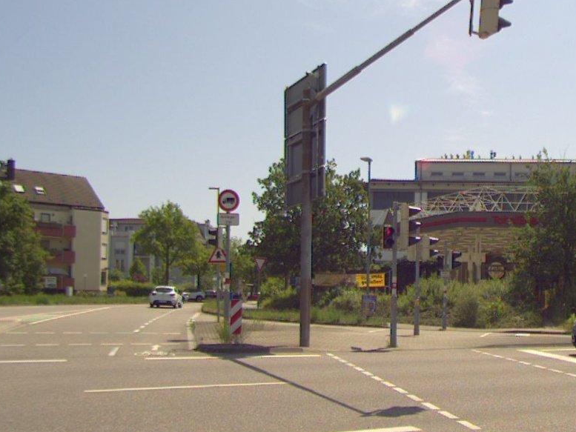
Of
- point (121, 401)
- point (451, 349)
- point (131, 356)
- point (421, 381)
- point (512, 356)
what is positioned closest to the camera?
point (121, 401)

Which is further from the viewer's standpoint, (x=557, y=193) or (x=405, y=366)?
(x=557, y=193)

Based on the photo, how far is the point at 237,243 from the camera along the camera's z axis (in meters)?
45.1

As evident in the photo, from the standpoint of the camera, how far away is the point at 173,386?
9.89 meters

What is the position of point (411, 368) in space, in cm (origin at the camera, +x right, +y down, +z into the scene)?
(214, 255, 1242)

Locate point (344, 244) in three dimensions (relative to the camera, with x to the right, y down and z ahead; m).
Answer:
(3.30, 1.58, 41.95)

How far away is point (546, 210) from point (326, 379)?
91.4ft

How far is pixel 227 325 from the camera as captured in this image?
54.7 ft

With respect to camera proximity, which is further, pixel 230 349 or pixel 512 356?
pixel 230 349

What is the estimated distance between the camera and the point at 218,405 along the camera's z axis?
8621mm

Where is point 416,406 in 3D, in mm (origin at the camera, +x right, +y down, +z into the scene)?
(1551, 2211, 8588)

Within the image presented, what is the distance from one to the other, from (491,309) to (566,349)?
1497 cm

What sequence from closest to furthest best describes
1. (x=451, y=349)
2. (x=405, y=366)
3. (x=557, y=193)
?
(x=405, y=366), (x=451, y=349), (x=557, y=193)

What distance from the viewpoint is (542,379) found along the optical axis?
36.4 ft

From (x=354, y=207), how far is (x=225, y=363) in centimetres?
3049

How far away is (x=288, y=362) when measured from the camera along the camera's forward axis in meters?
12.8

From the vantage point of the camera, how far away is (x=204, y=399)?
905 cm

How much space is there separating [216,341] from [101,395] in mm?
7168

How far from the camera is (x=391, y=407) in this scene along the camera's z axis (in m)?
8.53

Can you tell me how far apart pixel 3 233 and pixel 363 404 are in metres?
61.2

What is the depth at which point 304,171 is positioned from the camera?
702 inches

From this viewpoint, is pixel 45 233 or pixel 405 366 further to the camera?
pixel 45 233

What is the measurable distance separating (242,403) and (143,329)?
477 inches
